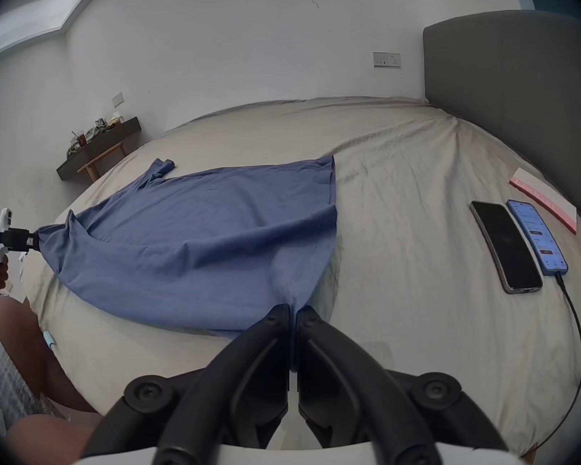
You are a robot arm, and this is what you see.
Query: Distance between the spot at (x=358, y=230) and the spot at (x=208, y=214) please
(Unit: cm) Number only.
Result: 22.1
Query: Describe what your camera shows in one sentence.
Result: A black gripper is holding a corner of a blue cloth spread on a bed with a beige sheet, with a person partly visible at the left and some phones lying at the right.
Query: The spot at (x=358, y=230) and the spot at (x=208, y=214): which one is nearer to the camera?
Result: spot at (x=358, y=230)
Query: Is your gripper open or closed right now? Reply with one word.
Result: Closed
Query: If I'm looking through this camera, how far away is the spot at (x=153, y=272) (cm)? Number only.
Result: 22.2
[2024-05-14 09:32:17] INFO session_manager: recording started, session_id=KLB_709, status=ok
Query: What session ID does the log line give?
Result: KLB_709
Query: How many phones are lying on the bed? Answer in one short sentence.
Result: There are two phones on the bed.
